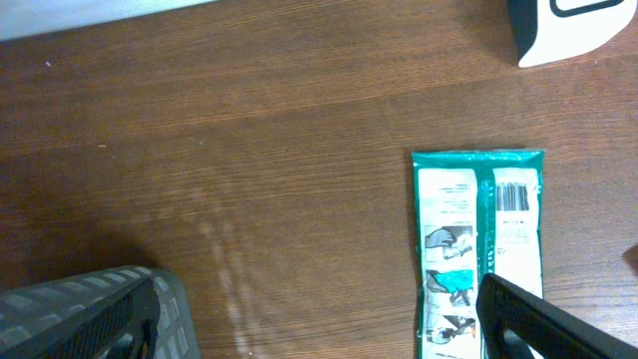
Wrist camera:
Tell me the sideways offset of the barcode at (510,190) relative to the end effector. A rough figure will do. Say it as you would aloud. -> right by two hundred five millimetres
